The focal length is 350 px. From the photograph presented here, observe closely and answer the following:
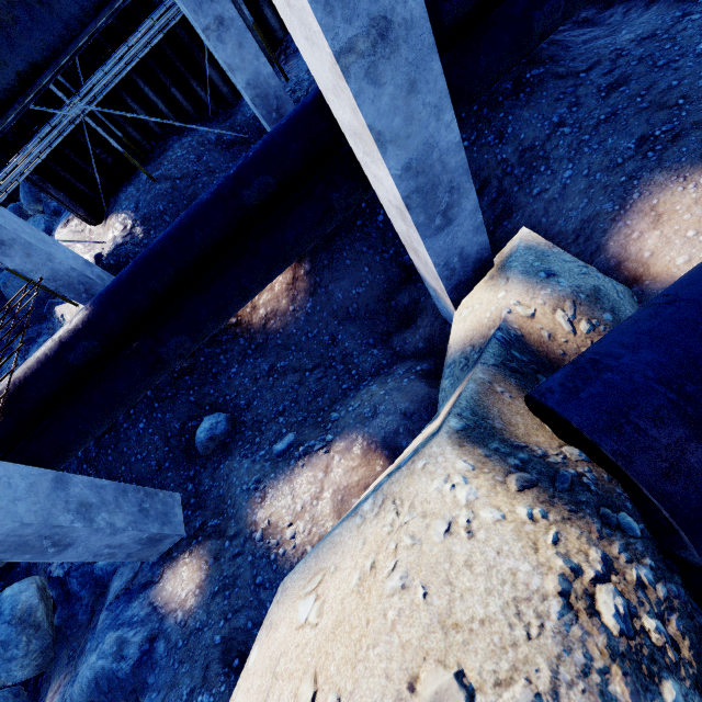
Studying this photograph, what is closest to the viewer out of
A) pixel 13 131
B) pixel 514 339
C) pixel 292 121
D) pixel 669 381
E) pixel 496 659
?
pixel 496 659

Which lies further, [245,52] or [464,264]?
[245,52]

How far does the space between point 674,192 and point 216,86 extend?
33.8 ft

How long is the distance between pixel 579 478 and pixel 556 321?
163 centimetres

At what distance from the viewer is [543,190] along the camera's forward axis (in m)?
4.71

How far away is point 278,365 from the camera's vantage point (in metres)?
6.48

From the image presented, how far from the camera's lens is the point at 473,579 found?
3.34 ft

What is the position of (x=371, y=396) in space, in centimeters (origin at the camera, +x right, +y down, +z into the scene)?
(28, 63, 488)

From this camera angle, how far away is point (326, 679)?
987mm

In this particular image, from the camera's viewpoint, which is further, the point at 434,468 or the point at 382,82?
the point at 382,82

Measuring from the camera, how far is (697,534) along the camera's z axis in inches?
52.9

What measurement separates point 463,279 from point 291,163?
2.65 metres

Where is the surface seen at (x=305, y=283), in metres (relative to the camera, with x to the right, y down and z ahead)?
(-0.85, -1.26, 6.54)

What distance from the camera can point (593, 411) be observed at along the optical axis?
1.54 m

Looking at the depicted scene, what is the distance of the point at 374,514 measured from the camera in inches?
54.1

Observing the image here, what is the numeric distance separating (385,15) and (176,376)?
20.9ft

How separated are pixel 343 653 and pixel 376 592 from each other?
174 millimetres

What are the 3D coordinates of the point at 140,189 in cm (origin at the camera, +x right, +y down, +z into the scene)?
(-518, -399, 866)

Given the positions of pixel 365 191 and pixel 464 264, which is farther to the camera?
pixel 365 191

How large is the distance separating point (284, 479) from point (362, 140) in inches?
159

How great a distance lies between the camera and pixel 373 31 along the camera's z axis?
2008 millimetres

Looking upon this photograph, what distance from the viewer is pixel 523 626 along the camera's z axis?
91 cm

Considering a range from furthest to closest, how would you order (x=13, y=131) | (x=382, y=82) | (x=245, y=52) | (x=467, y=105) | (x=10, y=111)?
(x=13, y=131), (x=245, y=52), (x=467, y=105), (x=382, y=82), (x=10, y=111)
